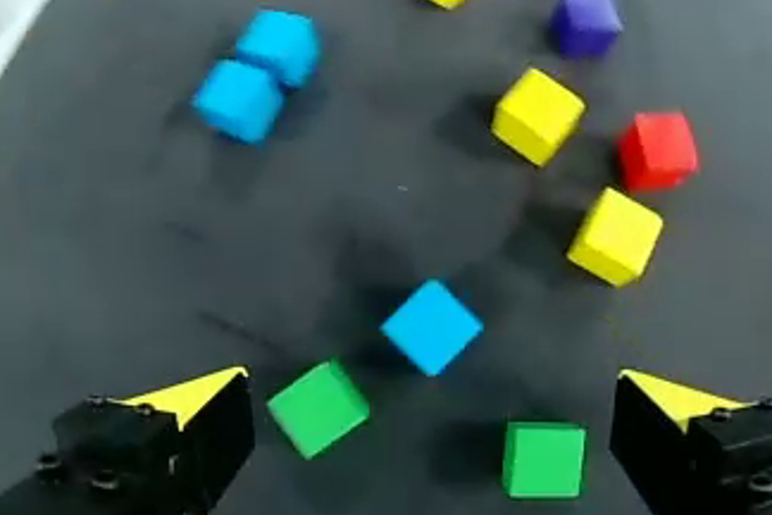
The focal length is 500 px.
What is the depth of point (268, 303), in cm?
23.4
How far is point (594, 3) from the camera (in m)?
0.260
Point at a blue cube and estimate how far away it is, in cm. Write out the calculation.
Pixel: (432, 323)
Edges: (406, 355), (460, 301)
Apparent size = √((460 - 406)² + (355 - 301)²) = 76 px
Real size ≈ 3.1 cm
Depth = focal length · real size / apparent size = 500 · 3.1 / 76 = 20.4 cm
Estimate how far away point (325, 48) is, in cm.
28.7
